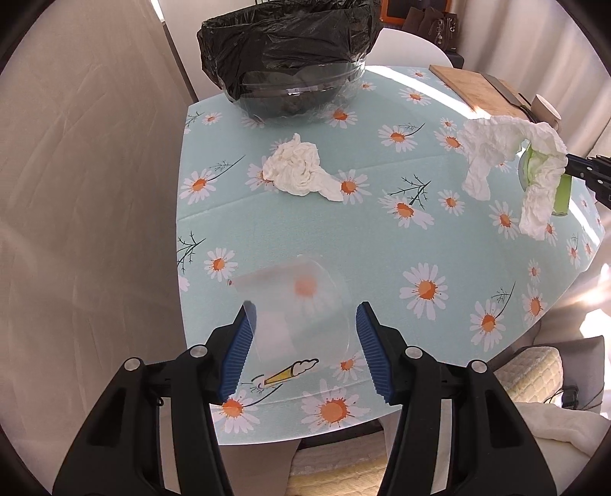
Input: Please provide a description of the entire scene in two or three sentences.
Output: A table covered with a light blue, daisy-patterned cloth holds a clear container lined with a black plastic bag, a crumpled white tissue, and a translucent piece of plastic with a picture of an ice cream cone on it. The two jaws of a gripper reach in from the bottom of the view, while at the right another dark gripper is near a green object with a crumpled white tissue draped over it. A wooden board lies at the far side of the table, and pale curtain-like fabric hangs in the background.
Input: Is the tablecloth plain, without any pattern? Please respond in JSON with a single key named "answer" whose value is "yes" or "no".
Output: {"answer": "no"}
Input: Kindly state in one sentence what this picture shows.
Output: The picture shows a gripper over a table with a daisy-patterned cloth, on which there are crumpled white tissues, a translucent piece of plastic, and a container lined with a black bag.
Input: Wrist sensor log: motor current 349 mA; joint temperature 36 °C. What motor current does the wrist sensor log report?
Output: The reported motor current is 349 mA.
Input: The spot at (459, 204) vs the black bag at (290, 57), which is nearer the lens?
Output: The black bag at (290, 57)
